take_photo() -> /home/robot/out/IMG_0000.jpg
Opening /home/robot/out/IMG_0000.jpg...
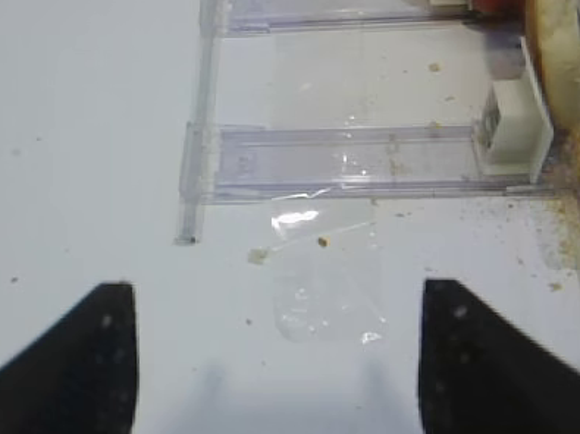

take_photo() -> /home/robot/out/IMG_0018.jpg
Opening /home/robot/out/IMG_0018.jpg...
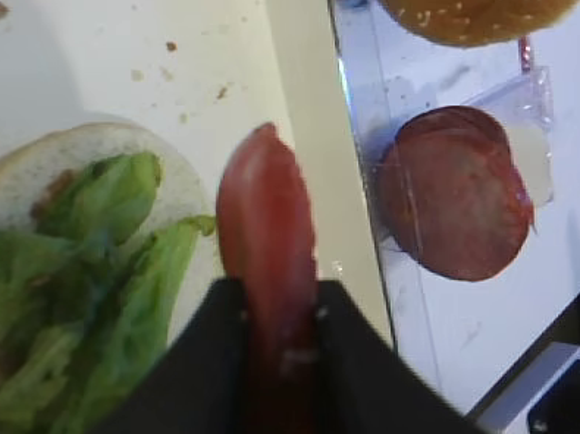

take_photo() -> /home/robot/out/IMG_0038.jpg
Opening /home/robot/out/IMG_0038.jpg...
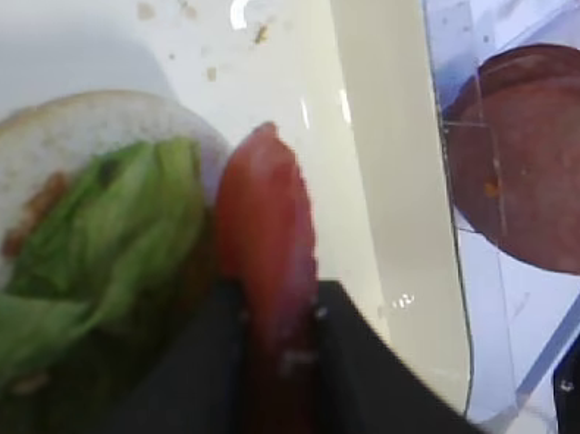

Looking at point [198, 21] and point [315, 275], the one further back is point [198, 21].
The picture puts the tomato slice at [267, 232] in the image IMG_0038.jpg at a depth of 4 inches.
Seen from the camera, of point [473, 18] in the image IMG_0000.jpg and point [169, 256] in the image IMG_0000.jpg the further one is point [473, 18] in the image IMG_0000.jpg.
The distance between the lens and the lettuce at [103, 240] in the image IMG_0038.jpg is 5 inches.
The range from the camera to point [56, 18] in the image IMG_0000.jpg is 15 inches.
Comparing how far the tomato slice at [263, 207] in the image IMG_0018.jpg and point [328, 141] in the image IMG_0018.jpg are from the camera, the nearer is the tomato slice at [263, 207] in the image IMG_0018.jpg.
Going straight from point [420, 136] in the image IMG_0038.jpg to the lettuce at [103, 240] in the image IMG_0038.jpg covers 5 inches.
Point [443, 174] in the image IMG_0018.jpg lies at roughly 11 inches from the camera.
